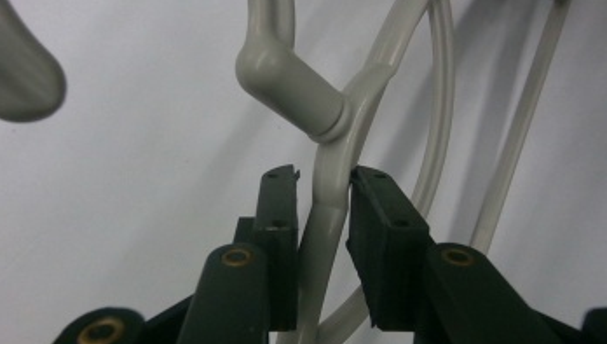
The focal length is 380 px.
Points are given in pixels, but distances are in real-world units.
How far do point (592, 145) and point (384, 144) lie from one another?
9.7 cm

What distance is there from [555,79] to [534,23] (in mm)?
31

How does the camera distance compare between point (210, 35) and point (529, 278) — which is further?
point (210, 35)

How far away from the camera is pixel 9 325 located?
16.0cm

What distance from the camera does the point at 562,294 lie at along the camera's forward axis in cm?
16.4

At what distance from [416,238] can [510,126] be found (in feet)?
0.438

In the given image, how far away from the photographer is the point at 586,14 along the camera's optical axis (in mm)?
193

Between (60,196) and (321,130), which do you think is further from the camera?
(60,196)

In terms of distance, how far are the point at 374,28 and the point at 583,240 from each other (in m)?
0.137

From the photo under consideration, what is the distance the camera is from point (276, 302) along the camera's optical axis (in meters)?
0.077

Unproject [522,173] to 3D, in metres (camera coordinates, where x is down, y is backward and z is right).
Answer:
(0.001, -0.176, 0.101)

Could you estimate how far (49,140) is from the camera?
0.585 feet

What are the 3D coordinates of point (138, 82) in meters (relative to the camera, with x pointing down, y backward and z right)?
(-0.044, -0.185, -0.082)

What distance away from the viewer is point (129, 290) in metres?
0.163

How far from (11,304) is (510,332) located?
19.4cm

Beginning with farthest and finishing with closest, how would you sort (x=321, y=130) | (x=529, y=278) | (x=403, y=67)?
(x=403, y=67) > (x=529, y=278) > (x=321, y=130)

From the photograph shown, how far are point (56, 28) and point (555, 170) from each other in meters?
0.255

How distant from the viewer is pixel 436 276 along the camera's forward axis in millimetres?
67

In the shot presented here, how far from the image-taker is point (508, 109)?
0.599 feet

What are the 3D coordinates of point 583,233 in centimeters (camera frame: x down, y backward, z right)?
(2.7, -17.0, 12.4)

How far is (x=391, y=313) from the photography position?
0.260 feet

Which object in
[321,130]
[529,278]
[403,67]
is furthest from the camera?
[403,67]
